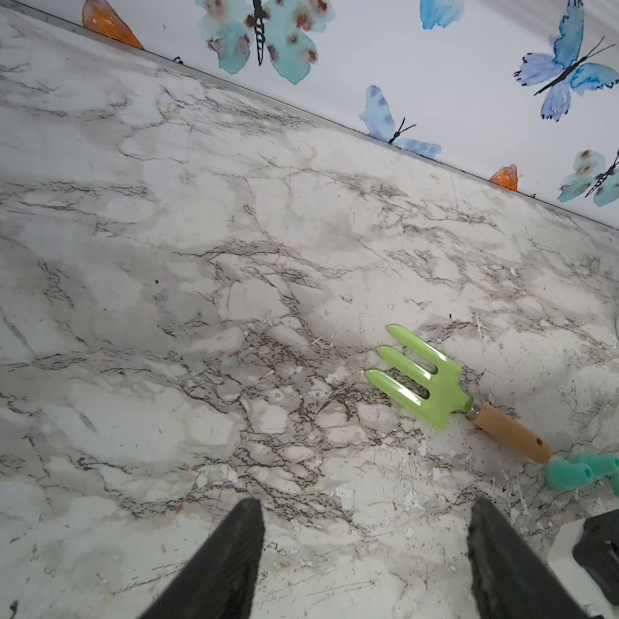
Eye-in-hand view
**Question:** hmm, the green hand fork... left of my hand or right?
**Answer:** Should be right.

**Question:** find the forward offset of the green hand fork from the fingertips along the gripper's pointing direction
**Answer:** It's 7.9 inches.

